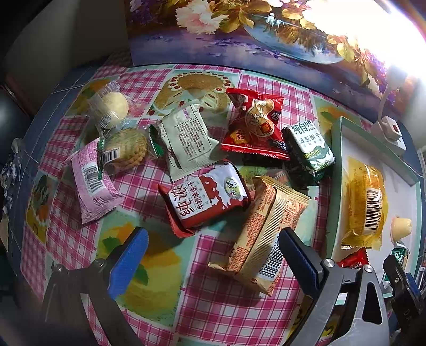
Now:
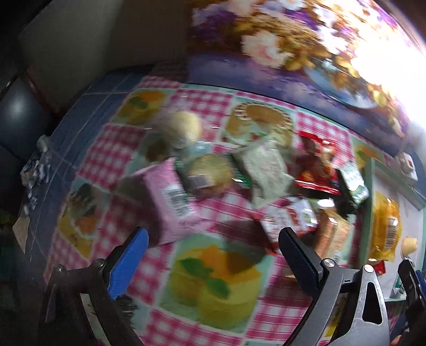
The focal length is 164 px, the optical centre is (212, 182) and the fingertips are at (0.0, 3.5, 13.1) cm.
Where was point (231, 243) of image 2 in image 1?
[146, 221]
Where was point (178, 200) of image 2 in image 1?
[91, 177]
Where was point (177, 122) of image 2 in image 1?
[102, 103]
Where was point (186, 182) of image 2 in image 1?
[102, 159]
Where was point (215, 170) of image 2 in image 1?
[127, 142]
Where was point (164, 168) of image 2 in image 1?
[88, 148]
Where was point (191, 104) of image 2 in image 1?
[129, 85]
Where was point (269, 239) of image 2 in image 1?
[178, 215]
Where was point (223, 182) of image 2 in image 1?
[134, 154]
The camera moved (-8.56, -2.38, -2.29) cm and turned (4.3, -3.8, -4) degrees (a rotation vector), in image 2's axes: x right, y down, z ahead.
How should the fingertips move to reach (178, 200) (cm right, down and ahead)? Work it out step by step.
Same point in image 1: (91, 177)
Lens distortion: too large to triangulate
Depth ≈ 17.7 cm
Right of the camera = (x − centre x) × depth / focal length = (178 − 212) × 17.7 / 164 = -3.7 cm
Down from the camera = (y − centre y) × depth / focal length = (200 − 182) × 17.7 / 164 = 1.9 cm
Offset = (right, down, depth) − fingertips = (-3.7, 1.9, 17.7) − (0.0, 3.5, 13.1) = (-3.7, -1.6, 4.6) cm
Between the fingers? no
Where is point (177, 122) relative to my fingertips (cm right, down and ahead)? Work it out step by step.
Same point in image 1: (102, 103)
Lens distortion: too large to triangulate
Depth ≈ 21.2 cm
Right of the camera ≈ -4.9 cm
Down from the camera ≈ -8.3 cm
Offset = (right, down, depth) − fingertips = (-4.9, -8.3, 21.2) − (0.0, 3.5, 13.1) = (-4.9, -11.8, 8.1) cm
Between the fingers? no
